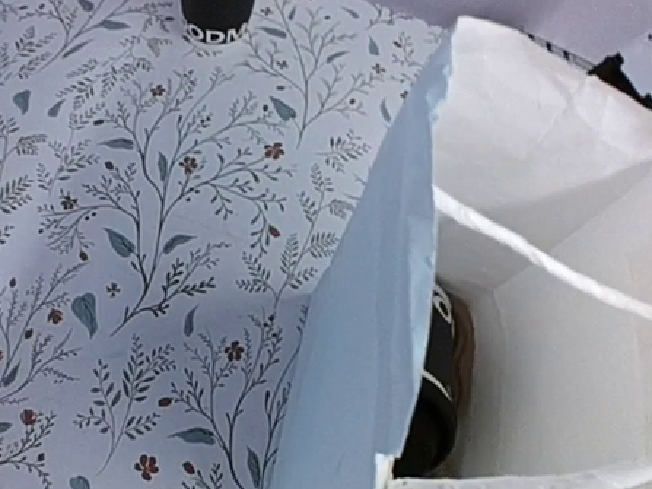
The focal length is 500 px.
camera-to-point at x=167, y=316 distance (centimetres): 34.8
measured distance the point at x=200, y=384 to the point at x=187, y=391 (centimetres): 1.1
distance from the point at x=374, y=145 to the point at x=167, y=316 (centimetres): 24.3
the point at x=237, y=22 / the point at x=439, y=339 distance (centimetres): 34.4
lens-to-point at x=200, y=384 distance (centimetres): 33.3
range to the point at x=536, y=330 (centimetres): 27.4
